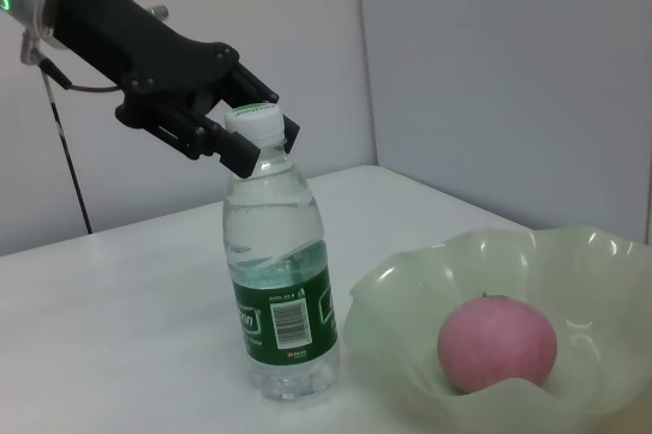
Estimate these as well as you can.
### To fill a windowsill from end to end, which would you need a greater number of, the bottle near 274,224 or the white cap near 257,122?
The white cap.

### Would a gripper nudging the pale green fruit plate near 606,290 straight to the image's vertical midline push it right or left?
Left.

